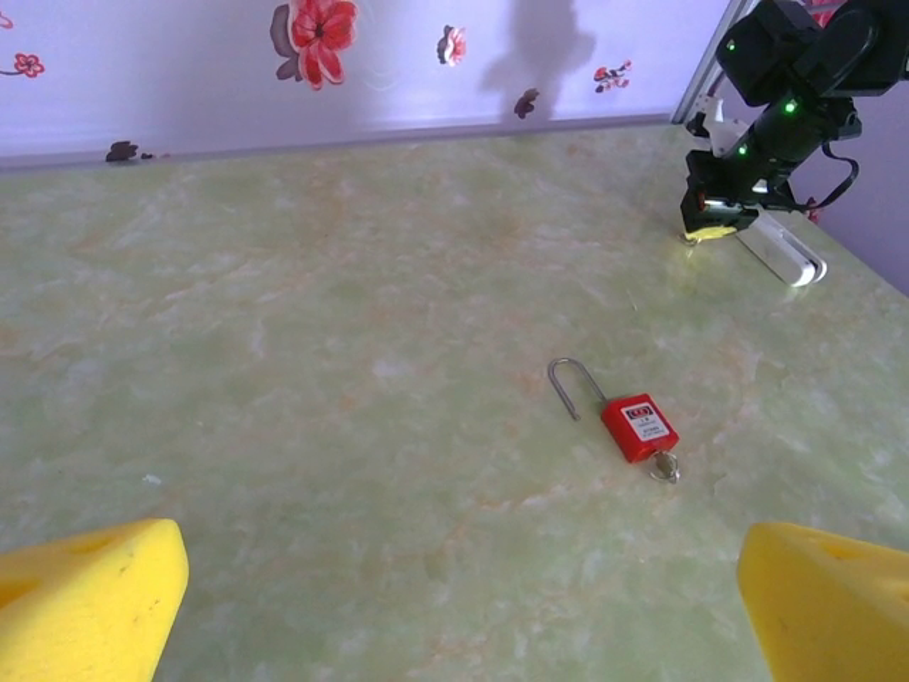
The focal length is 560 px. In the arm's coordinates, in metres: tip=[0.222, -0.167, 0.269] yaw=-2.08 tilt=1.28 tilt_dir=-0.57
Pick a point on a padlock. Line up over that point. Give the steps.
Padlock: at (639, 428)
Going straight down, the gripper lands: below the picture
Offset right in the picture ≈ 0.183 m
Offset up in the picture ≈ 0.199 m
Picture right, in the arm's axes = (cos(yaw), sin(yaw)) = (cos(-2.08), sin(-2.08)) = (-0.487, -0.873)
Picture up, in the arm's axes = (-sin(yaw), cos(yaw)) = (0.873, -0.487)
Move = offset right × picture right + offset up × picture up = 0.183 × (-0.487, -0.873) + 0.199 × (0.873, -0.487) = (0.085, -0.257) m
New position = tip + move = (0.222, -0.167) + (0.085, -0.257) = (0.307, -0.424) m
Length of the move = √(0.085² + (-0.257)²) = 0.271 m
Lined up before the move (within 0.02 m)? 0.271 ≥ 0.02, so no
